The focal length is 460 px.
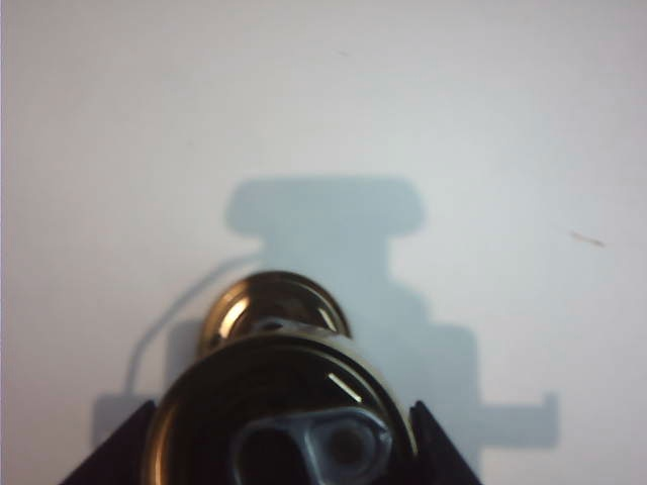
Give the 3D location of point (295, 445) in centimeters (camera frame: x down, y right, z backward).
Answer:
(3.9, -0.6, -8.7)

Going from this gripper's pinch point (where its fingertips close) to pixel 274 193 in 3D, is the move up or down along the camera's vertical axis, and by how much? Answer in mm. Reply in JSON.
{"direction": "up", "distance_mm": 58}

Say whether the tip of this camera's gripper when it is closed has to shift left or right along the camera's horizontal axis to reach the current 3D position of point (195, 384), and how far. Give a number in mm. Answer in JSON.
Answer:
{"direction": "left", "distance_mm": 17}

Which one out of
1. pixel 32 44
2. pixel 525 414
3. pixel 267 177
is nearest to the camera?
pixel 525 414

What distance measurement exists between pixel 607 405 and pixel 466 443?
5.6cm

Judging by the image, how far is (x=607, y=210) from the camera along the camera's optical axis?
0.630 ft

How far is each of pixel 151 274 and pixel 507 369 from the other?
155 mm

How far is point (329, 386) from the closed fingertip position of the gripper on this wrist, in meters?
0.01

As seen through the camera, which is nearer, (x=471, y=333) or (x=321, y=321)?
(x=321, y=321)

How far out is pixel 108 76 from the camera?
8.79 inches

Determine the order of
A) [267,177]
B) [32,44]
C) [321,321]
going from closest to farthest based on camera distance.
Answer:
[321,321] → [267,177] → [32,44]

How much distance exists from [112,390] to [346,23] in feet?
0.64

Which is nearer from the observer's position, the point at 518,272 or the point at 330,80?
the point at 518,272

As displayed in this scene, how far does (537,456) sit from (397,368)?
0.200 ft

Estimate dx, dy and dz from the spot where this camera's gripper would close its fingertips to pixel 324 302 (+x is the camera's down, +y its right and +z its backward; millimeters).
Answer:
(-16, 7, -64)

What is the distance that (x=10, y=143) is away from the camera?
0.22 meters

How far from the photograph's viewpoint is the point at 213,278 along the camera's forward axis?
7.89 inches

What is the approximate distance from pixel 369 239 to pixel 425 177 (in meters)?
0.04

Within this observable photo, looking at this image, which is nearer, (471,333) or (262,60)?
(471,333)

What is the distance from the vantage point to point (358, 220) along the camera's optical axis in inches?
7.87

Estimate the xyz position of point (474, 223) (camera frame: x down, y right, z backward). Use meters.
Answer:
(-0.007, 0.062, -0.195)

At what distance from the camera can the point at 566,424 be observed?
17.8cm

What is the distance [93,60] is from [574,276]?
24.1 centimetres

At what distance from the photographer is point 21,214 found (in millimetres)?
214

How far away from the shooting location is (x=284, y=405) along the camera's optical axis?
3.46 inches

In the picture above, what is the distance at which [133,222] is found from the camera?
20.8cm

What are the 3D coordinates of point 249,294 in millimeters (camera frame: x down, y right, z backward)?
(19, -28, -163)
